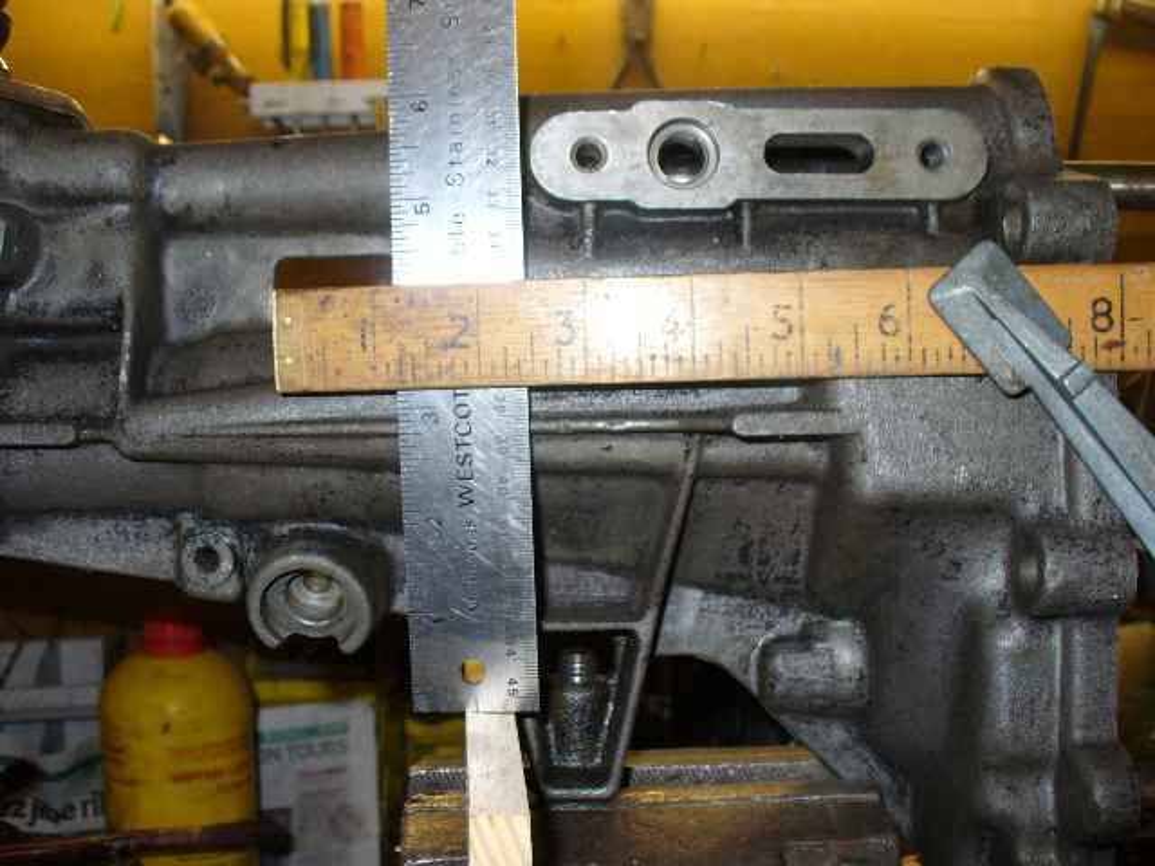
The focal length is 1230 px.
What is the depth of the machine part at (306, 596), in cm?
31.6
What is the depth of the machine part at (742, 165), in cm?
31.1
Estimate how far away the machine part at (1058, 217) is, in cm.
31.4
